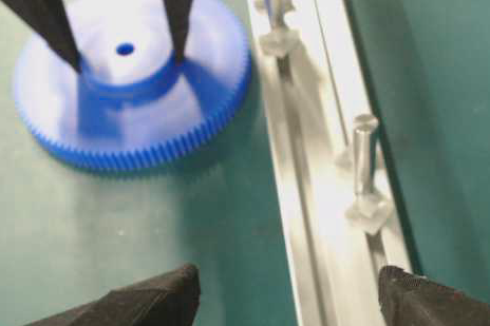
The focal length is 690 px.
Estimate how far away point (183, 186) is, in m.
0.401
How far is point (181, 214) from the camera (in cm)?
39.2
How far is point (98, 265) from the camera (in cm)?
37.9
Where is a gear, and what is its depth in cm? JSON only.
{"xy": [90, 131], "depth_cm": 41.0}
